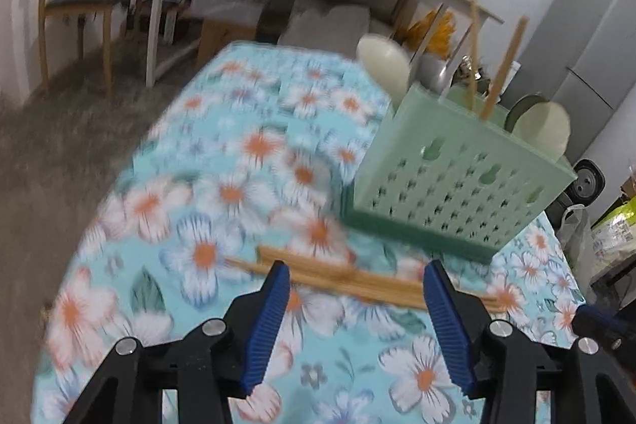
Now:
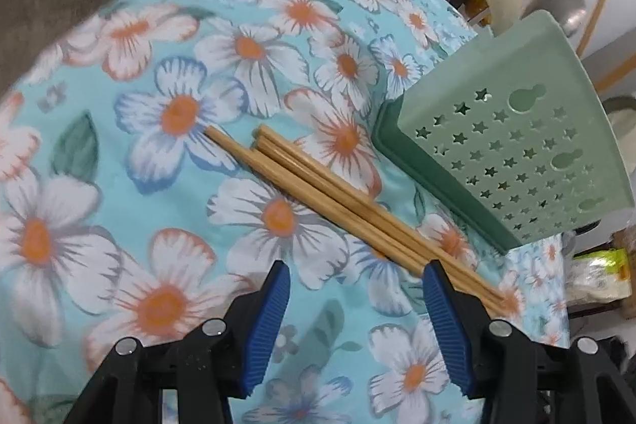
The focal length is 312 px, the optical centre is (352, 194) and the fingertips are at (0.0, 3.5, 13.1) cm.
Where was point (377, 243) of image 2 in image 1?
[365, 293]
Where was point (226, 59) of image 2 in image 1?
[219, 206]
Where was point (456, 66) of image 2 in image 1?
[377, 148]
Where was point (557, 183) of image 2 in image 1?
[495, 194]
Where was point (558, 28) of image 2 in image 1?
[426, 97]
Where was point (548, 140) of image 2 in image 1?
[467, 169]
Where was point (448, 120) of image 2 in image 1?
[387, 188]
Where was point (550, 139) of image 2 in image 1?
[468, 168]
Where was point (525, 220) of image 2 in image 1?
[489, 231]
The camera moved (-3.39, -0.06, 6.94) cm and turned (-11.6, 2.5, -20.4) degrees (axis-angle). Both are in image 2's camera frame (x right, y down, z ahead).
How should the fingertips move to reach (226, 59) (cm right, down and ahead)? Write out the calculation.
Same point in image 1: (219, 206)
Lens distortion: too large to triangulate
Estimated depth: about 14.1 cm
Right of the camera: about -6.6 cm
Down from the camera: about -7.0 cm
Offset = (right, down, depth) - fingertips = (-6.6, -7.0, 14.1) - (0.0, 3.5, 13.1) = (-6.6, -10.5, 1.0) cm
Between the fingers? no
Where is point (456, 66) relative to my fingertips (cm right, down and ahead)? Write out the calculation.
Same point in image 1: (377, 148)
Lens distortion: too large to triangulate
Estimated depth: about 17.7 cm
Right of the camera: about 6.6 cm
Down from the camera: about -8.1 cm
Offset = (right, down, depth) - fingertips = (6.6, -8.1, 17.7) - (0.0, 3.5, 13.1) = (6.6, -11.6, 4.6) cm
Between the fingers? no
